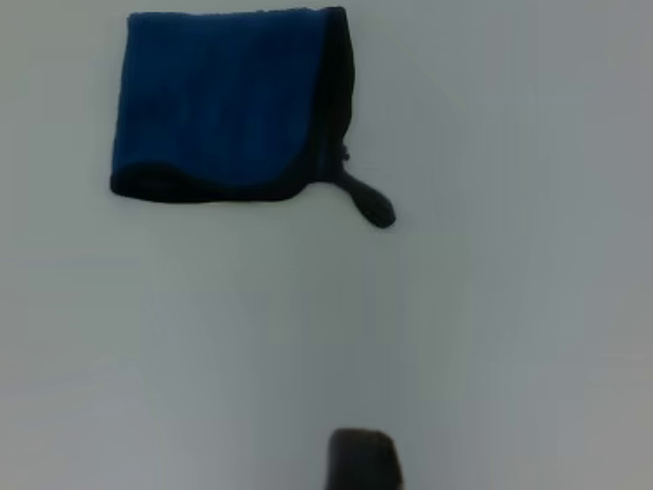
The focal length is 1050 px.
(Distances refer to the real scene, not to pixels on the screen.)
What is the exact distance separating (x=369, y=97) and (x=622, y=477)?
23.1cm

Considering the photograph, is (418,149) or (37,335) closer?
(37,335)

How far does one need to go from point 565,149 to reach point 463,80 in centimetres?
6.6

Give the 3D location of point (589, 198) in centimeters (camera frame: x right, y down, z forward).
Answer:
(13.8, -2.5, 57.2)

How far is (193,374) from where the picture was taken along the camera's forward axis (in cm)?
51.6

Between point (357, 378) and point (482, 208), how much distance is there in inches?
4.52

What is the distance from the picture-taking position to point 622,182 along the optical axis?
22.72 inches

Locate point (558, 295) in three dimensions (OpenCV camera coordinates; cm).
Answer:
(11.8, 2.5, 55.1)

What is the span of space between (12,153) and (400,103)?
21.1 cm

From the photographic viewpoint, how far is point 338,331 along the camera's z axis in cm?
53.2

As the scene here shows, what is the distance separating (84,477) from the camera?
49.4 centimetres

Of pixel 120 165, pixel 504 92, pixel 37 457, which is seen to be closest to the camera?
pixel 37 457

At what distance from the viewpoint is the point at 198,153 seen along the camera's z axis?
549 mm

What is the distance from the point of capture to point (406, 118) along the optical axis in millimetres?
577

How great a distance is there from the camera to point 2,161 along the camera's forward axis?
543 millimetres

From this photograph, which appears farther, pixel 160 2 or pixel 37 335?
pixel 160 2

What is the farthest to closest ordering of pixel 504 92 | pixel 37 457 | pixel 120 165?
pixel 504 92
pixel 120 165
pixel 37 457

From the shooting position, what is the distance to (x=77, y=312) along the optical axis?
520mm

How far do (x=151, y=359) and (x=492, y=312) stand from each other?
17.4cm

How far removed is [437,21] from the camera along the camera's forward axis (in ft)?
1.968

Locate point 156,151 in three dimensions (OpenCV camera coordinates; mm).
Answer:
(-89, -49, 545)

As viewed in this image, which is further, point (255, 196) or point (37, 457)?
point (255, 196)

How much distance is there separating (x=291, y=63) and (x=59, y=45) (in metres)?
0.129
